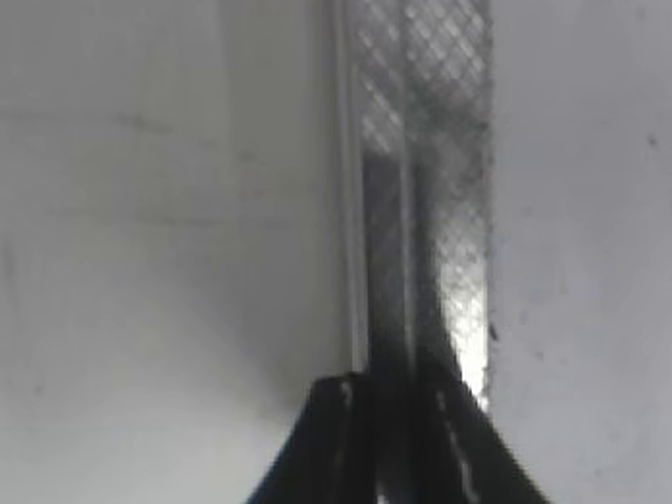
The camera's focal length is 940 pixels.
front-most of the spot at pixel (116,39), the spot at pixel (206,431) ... The spot at pixel (116,39).
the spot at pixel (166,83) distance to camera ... 4.6 inches.
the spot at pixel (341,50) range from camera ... 4.4 inches.
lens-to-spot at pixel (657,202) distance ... 4.8 inches.
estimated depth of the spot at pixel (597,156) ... 4.7 inches.
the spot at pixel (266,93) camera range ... 4.6 inches.
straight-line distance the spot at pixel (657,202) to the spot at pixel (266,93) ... 2.1 inches.
